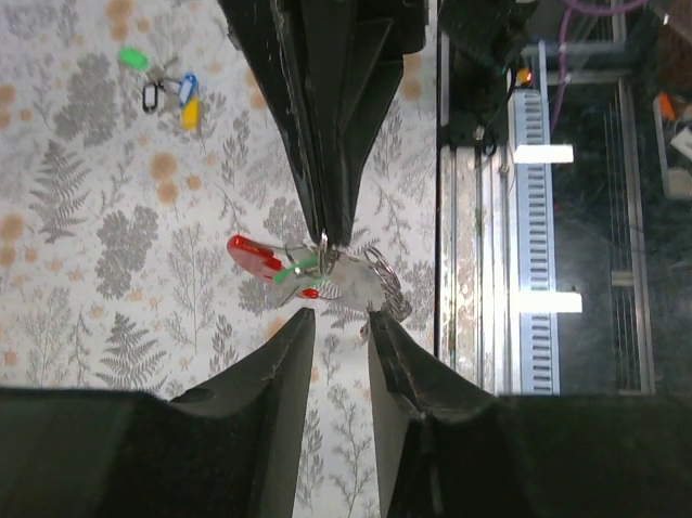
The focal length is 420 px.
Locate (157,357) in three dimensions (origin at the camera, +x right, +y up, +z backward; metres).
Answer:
(-0.235, -0.123, -0.524)

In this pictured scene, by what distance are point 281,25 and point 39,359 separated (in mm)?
610

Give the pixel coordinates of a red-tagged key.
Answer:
(254, 248)

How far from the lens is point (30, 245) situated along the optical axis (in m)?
0.583

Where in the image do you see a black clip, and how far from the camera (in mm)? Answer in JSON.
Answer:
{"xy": [152, 96], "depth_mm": 602}

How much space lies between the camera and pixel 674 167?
0.480 meters

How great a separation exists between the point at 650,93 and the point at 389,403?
0.598 metres

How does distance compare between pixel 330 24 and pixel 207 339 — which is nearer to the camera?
pixel 330 24

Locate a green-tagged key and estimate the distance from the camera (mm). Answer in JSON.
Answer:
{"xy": [299, 271], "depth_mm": 160}

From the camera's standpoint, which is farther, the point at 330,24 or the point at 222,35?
the point at 222,35

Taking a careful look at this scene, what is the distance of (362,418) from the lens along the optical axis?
0.475 meters

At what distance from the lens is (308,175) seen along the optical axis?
5.34 inches

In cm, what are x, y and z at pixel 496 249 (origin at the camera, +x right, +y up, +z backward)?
(17.6, 1.1, -49.1)

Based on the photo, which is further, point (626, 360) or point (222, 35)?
point (222, 35)

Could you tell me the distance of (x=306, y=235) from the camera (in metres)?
0.527

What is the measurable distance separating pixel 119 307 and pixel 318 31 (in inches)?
20.94

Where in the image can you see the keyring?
(385,276)

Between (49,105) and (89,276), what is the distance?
28.0 centimetres

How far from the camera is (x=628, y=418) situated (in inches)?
1.25

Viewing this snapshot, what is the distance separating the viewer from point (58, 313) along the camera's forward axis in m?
0.556

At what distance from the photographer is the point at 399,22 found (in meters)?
0.149
